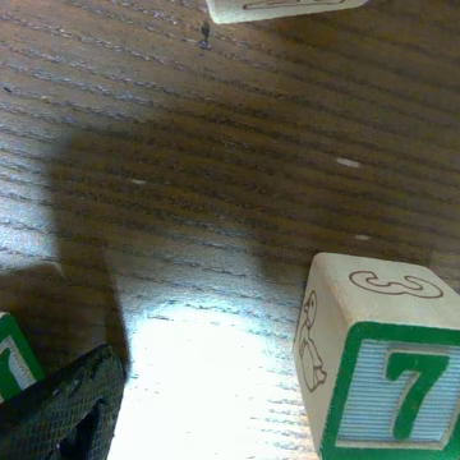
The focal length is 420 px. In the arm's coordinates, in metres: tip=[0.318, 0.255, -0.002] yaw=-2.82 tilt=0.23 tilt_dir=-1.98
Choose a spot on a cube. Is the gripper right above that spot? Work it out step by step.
Cube: pixel (396, 346)
Going straight down, the gripper lands at: (291, 380)
Gap right in the picture ≈ 0.016 m
Gap up in the picture ≈ 0.019 m
Picture right, in the arm's axes = (cos(yaw), sin(yaw)) = (cos(-2.82), sin(-2.82)) = (-0.949, -0.316)
Picture up, in the arm's axes = (-sin(yaw), cos(yaw)) = (0.316, -0.949)
Move = gap right × picture right + gap up × picture up = 0.016 × (-0.949, -0.316) + 0.019 × (0.316, -0.949) = (-0.009, -0.023) m
Target = tip + move = (0.318, 0.255) + (-0.009, -0.023) = (0.309, 0.232) m
Length of the move = √((-0.009)² + (-0.023)²) = 0.025 m
Lined up (within 0.02 m)? 0.025 ≥ 0.02, so no
